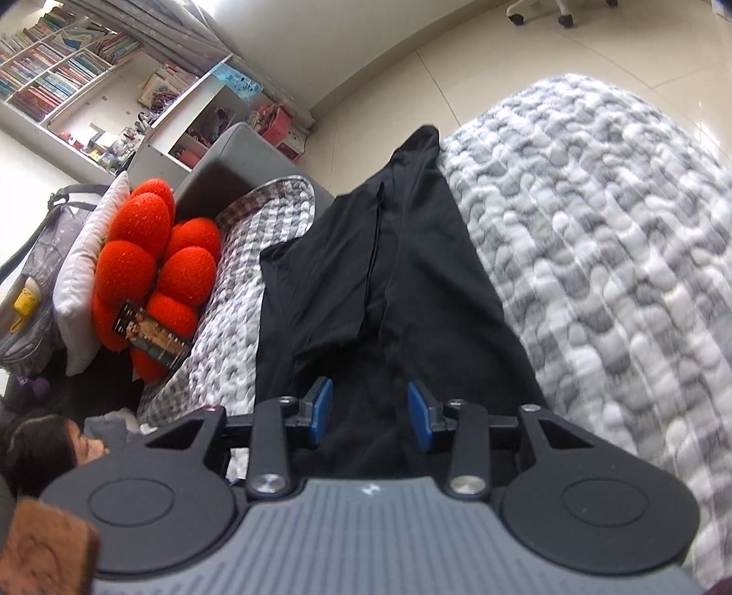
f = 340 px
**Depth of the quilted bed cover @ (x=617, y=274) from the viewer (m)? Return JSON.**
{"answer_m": 0.157}

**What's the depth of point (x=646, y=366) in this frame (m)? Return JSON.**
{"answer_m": 0.128}

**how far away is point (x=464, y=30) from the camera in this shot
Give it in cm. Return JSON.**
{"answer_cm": 131.8}

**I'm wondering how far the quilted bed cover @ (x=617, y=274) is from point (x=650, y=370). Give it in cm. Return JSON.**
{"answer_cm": 5.9}

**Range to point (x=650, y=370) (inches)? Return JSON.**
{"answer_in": 4.9}

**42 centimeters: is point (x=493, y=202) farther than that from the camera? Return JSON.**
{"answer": false}

